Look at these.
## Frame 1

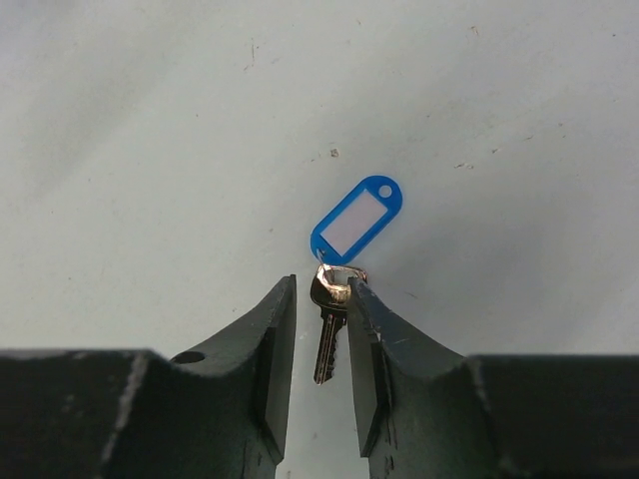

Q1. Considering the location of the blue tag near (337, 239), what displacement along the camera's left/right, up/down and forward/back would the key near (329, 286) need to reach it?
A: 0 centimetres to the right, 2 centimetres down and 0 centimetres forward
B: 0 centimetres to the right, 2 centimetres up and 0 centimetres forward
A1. B

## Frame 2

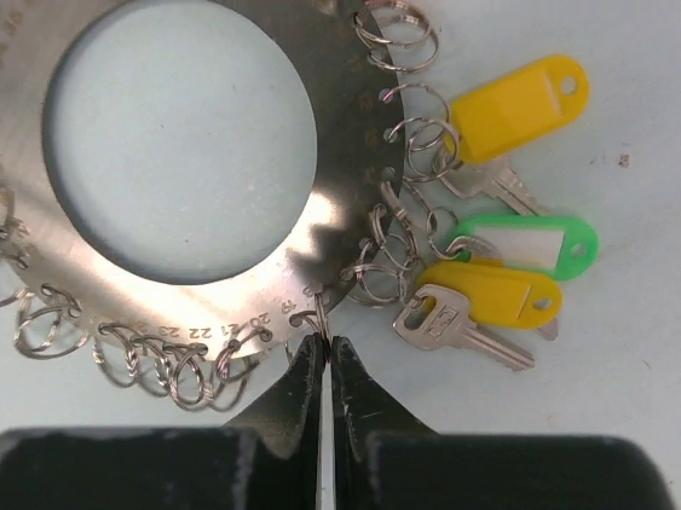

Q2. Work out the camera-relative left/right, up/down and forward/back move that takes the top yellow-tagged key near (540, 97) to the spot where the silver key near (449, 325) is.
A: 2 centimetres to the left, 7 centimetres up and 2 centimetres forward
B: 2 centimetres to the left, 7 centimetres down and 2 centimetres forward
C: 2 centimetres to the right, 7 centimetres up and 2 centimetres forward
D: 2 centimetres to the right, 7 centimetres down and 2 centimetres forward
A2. B

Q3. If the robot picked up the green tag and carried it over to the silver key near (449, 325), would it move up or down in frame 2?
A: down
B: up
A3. A

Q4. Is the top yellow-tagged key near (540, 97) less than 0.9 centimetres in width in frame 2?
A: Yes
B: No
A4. B

